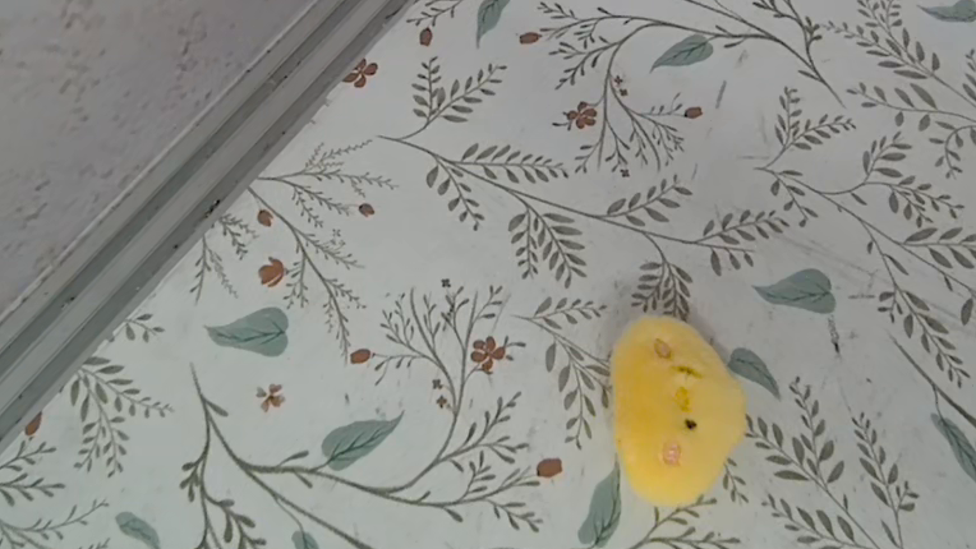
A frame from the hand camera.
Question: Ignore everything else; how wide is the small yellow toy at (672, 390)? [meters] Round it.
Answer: 0.05 meters

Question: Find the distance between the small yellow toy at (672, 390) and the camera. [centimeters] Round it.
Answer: 31 centimeters

